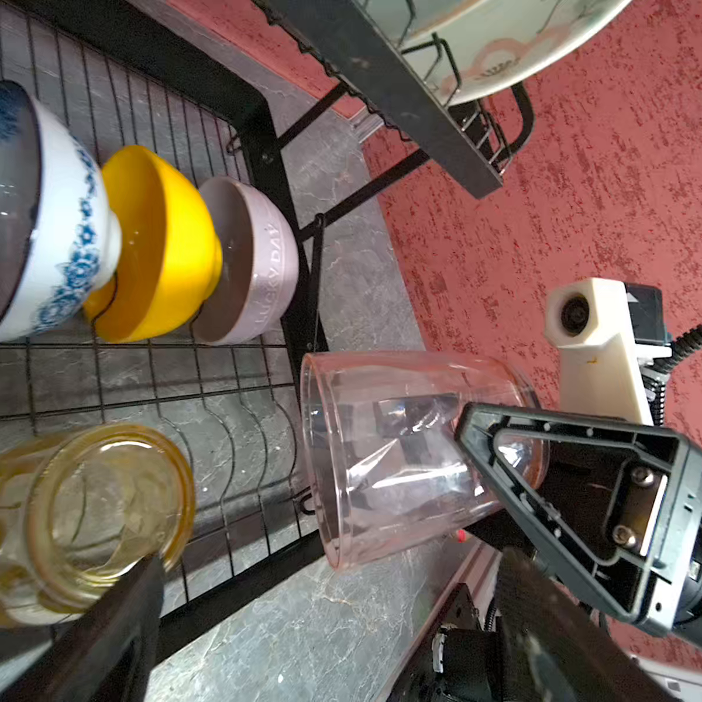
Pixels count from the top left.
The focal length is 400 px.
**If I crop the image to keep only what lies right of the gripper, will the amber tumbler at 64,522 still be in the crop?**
no

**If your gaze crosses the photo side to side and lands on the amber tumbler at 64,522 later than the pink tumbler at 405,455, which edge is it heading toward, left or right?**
left

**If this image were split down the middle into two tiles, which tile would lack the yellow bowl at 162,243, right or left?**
right

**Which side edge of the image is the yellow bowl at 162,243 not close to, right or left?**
right

